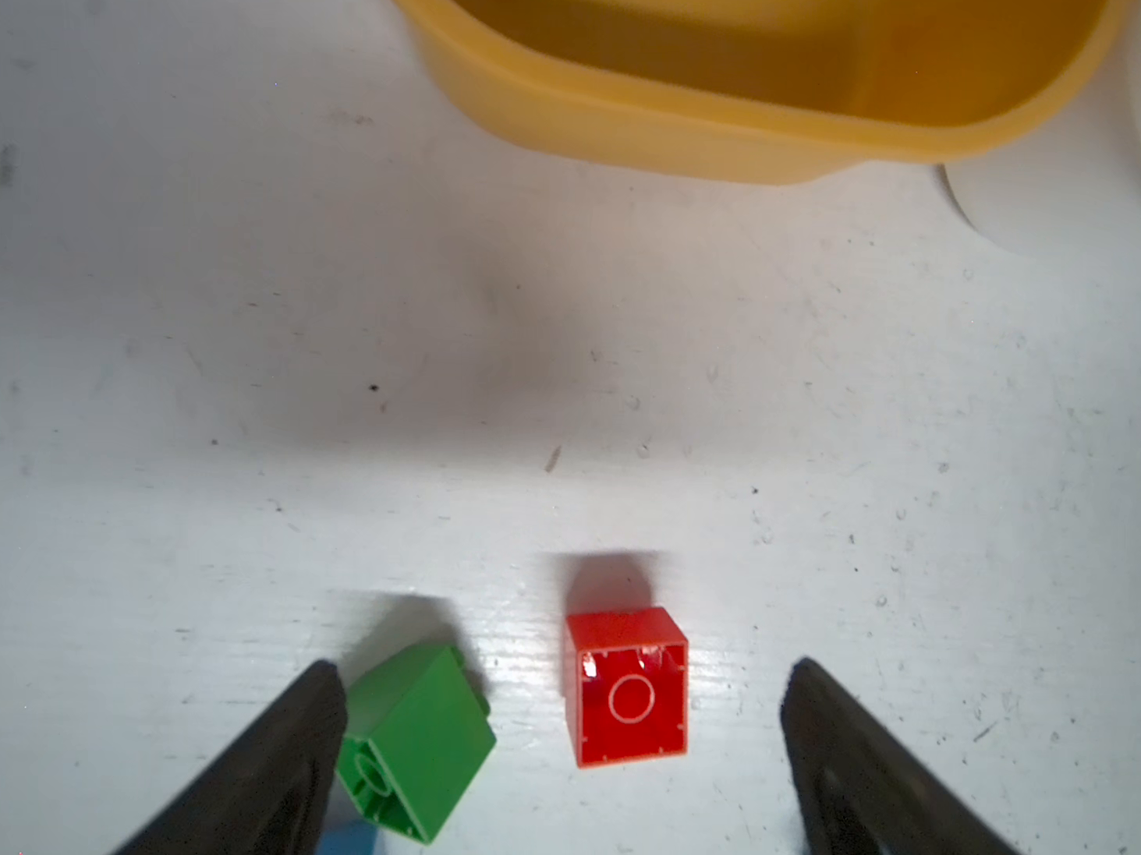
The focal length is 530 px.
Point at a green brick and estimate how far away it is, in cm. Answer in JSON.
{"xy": [419, 737], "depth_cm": 13.4}
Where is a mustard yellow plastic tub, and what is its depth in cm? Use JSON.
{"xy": [767, 55], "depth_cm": 16.0}
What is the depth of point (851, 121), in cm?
9.7
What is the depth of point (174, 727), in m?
0.147
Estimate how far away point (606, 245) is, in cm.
15.9
